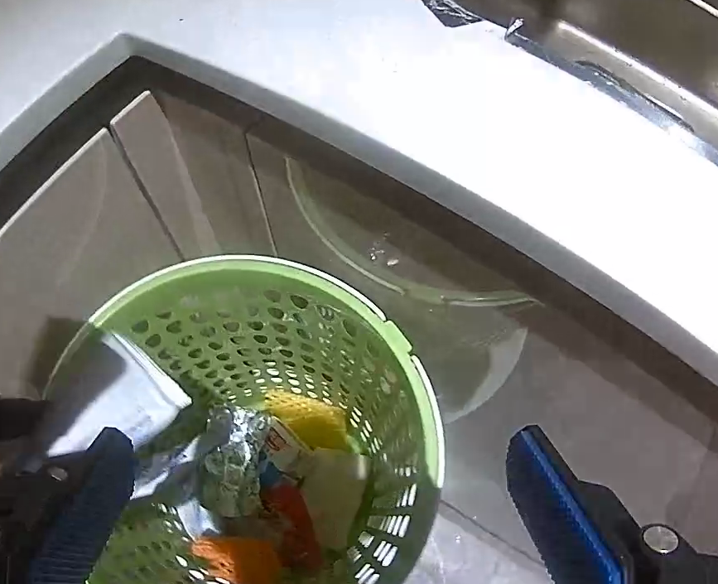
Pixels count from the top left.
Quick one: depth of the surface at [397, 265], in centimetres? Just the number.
28.7
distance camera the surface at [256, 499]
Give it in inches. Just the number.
17.6
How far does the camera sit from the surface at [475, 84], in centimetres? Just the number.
20.4
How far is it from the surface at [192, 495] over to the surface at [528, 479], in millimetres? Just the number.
422
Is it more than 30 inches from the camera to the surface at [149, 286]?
No
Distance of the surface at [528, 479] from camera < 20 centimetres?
Yes
